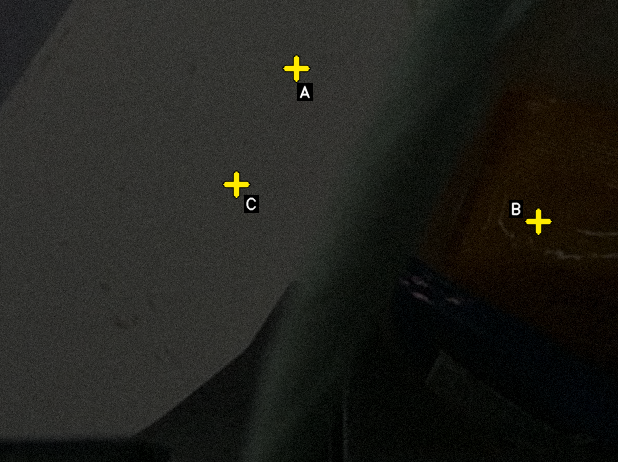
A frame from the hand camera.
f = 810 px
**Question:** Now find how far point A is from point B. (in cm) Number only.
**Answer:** 33.1

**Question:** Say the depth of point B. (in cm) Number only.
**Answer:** 22.5

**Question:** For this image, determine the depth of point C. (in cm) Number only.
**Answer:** 52.5

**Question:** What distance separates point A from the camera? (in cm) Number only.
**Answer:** 53.1

